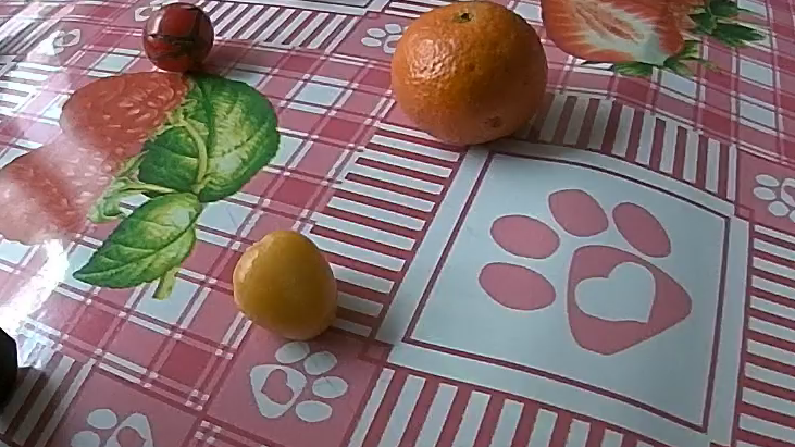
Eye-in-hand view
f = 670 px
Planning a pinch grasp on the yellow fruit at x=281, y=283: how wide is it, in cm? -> Roughly 2.2 centimeters.
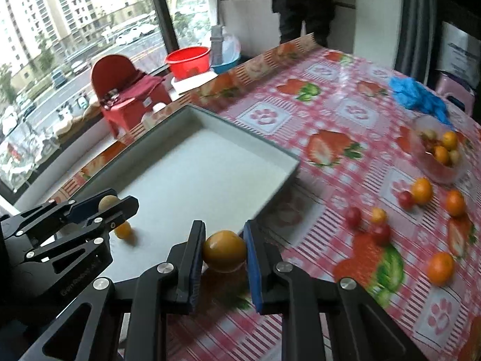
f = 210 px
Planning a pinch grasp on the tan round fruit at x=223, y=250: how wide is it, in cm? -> Roughly 2.2 centimeters.
